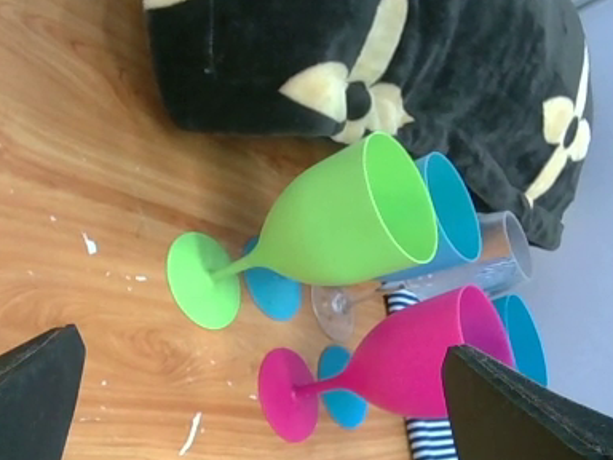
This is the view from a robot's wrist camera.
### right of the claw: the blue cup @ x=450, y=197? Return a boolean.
true

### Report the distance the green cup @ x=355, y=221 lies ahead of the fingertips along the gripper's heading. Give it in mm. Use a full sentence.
Projected onto the approach axis, the distance from the fingertips to the green cup @ x=355, y=221 comes to 162 millimetres.

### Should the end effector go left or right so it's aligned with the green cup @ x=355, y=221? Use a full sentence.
In this image, the green cup @ x=355, y=221 sits on the gripper's right.

